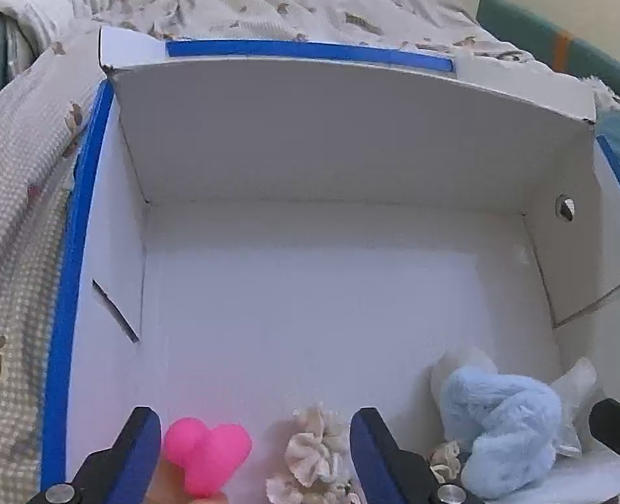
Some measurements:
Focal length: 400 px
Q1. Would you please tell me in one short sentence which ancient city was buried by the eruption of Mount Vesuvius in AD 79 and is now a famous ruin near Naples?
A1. The city was Pompeii.

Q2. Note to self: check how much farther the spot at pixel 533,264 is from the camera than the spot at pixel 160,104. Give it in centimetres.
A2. Approximately 10.9 centimetres.

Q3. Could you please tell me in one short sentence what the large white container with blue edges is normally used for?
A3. It is normally used for holding or storing things.

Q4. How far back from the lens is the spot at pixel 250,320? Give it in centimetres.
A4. Approximately 25.7 centimetres.

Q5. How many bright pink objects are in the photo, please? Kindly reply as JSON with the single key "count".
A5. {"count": 1}

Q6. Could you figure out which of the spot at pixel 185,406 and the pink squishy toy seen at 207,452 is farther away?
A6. The spot at pixel 185,406.

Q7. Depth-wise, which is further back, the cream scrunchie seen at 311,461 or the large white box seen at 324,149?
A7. The large white box.

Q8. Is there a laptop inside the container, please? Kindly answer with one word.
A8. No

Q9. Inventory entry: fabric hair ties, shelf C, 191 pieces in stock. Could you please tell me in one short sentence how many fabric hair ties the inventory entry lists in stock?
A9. The entry lists 191 pieces in stock.

